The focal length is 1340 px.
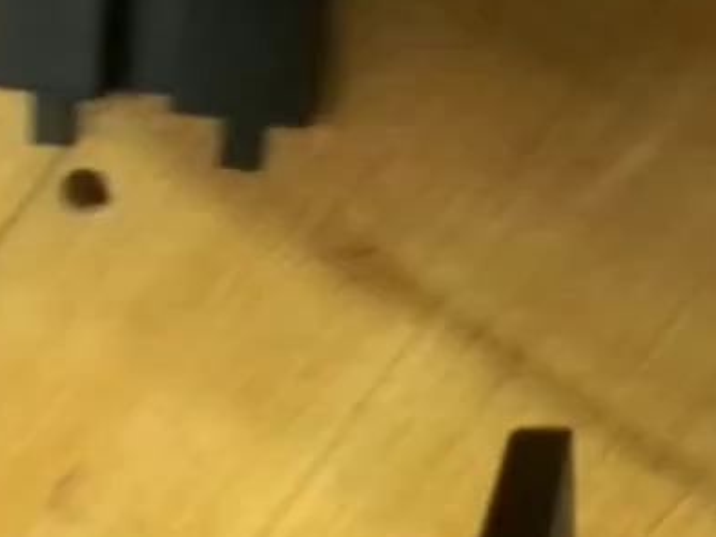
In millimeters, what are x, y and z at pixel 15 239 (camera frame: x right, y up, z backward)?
(-66, 6, -293)

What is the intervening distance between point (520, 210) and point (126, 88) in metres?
0.080

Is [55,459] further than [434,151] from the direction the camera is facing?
Yes

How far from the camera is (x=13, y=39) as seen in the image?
27.3 centimetres

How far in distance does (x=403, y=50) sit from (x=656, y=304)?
76mm

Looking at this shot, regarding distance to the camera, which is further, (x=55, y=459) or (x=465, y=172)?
(x=55, y=459)

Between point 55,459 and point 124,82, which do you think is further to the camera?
point 55,459

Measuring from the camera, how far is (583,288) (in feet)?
0.932

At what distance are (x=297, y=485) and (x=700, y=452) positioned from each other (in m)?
0.089

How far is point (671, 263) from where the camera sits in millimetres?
281

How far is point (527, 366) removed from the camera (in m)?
0.291

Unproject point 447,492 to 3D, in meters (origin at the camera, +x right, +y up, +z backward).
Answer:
(0.020, -0.050, -0.301)

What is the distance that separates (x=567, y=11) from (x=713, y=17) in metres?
0.030

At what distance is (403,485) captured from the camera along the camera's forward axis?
0.302 meters

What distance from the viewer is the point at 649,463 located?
0.295 metres

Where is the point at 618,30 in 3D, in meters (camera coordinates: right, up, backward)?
(0.052, 0.049, -0.267)

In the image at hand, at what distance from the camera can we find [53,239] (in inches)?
11.50

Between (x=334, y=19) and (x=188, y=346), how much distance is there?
2.99 inches

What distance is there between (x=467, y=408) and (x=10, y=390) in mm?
94

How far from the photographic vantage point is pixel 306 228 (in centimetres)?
28.6

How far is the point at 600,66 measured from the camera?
0.270 m
